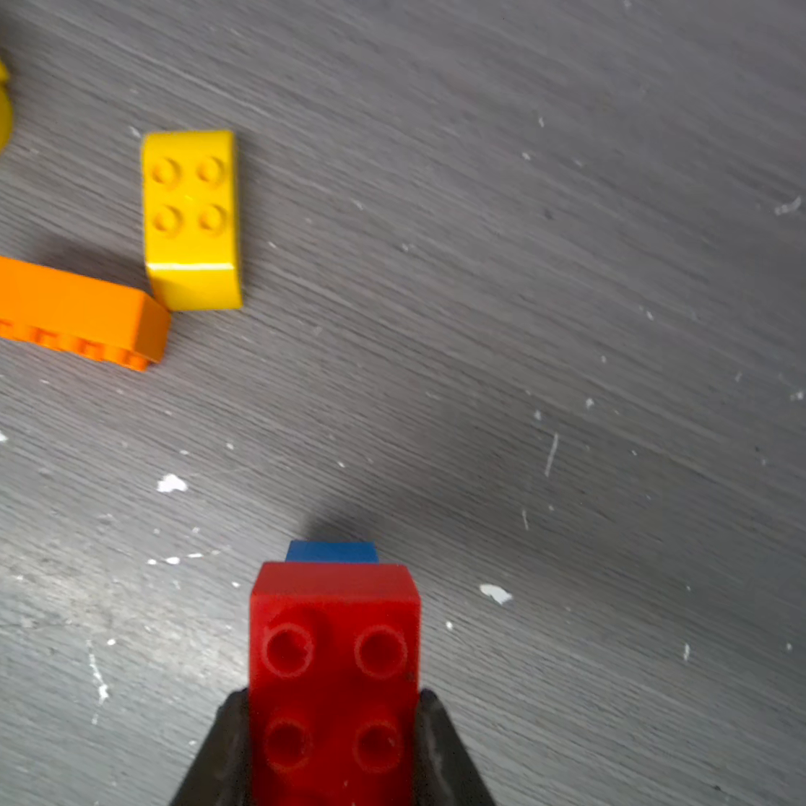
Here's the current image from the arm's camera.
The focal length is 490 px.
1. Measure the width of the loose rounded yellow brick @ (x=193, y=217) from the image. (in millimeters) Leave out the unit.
32
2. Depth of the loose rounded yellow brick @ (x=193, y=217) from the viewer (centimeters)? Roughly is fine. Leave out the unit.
17
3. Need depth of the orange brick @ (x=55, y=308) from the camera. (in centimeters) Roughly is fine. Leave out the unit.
16
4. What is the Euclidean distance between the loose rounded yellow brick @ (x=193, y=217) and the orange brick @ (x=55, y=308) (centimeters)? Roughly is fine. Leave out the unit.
5
